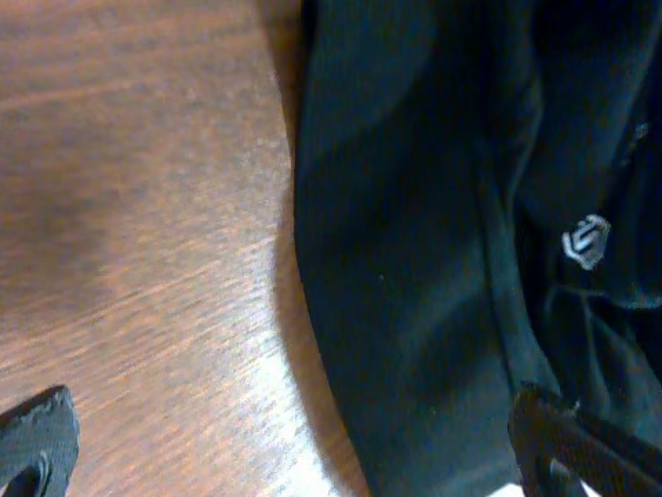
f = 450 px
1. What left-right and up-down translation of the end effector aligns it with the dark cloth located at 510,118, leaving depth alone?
7.6 cm right / 4.5 cm up
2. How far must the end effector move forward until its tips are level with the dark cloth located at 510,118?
9.0 cm
